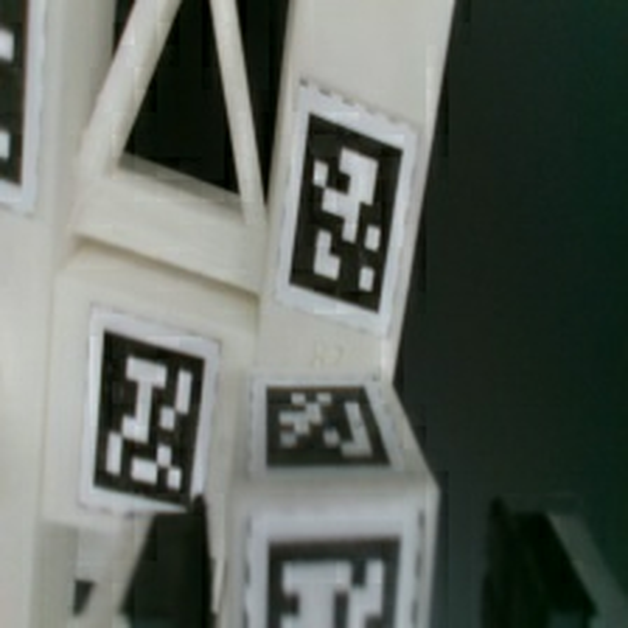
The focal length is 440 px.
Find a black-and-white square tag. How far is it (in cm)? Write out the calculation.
Position in the image: (152, 393)
Opposite edges: (88, 408), (208, 415)
Apparent size = sqrt((208 - 88)**2 + (415 - 408)**2) = 120 px
Real size ~ 2.4 cm
Distance from the camera = focal length * real size / apparent size = 440 * 2.4 / 120 = 8.8 cm
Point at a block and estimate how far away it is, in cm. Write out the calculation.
Position in the image: (335, 500)
Opposite edges: (231, 500), (435, 500)
Apparent size = 435 - 231 = 204 px
Real size ~ 3.1 cm
Distance from the camera = focal length * real size / apparent size = 440 * 3.1 / 204 = 6.7 cm
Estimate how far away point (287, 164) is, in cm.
8.9
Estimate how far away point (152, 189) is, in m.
0.094
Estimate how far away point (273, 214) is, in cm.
9.0
